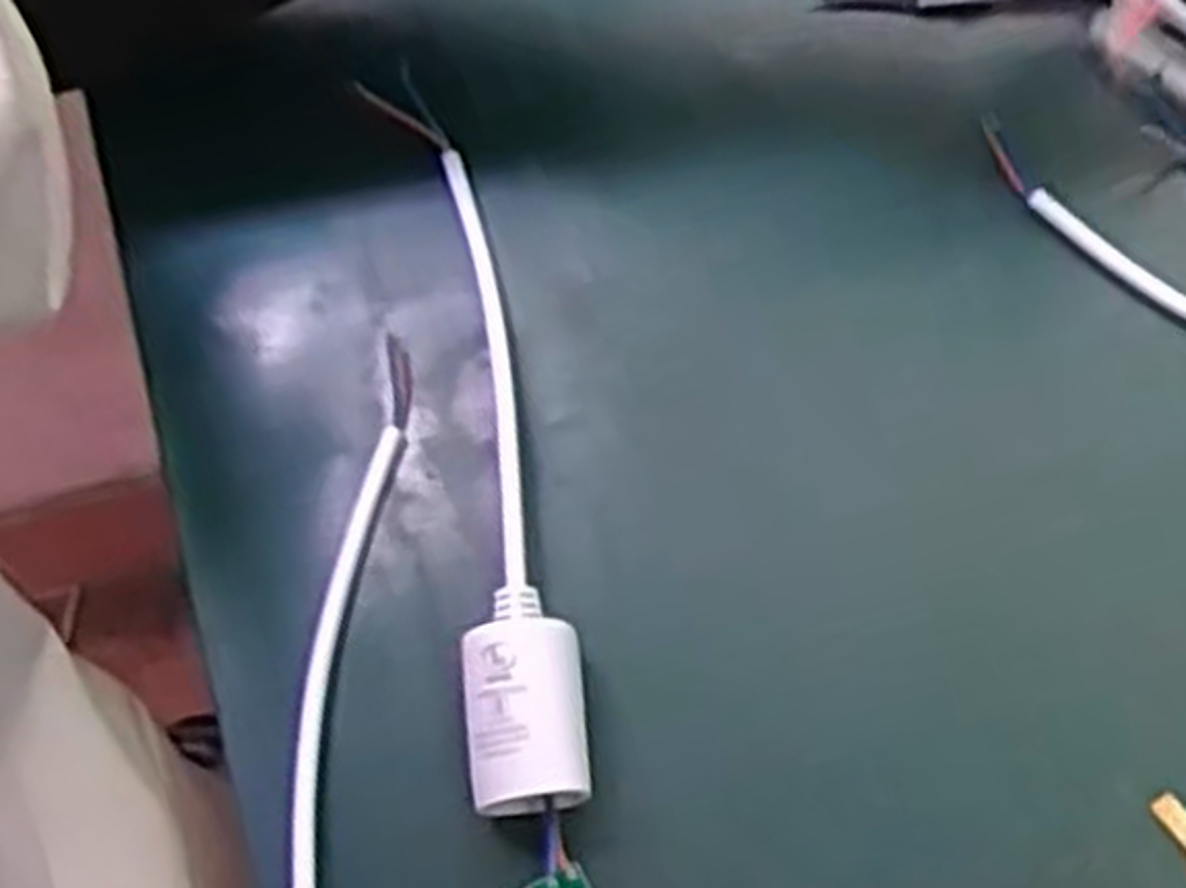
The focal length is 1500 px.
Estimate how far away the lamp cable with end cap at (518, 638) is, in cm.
38.1
